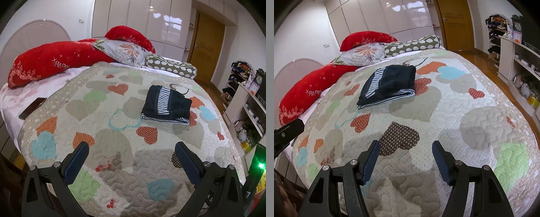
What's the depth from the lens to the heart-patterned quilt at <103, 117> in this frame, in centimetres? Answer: 29.8
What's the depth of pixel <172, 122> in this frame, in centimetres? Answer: 30.4
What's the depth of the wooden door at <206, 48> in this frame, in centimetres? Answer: 181.0
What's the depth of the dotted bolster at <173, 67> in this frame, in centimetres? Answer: 67.1
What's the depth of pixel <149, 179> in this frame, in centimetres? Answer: 17.5
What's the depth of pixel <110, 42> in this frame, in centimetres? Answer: 63.4
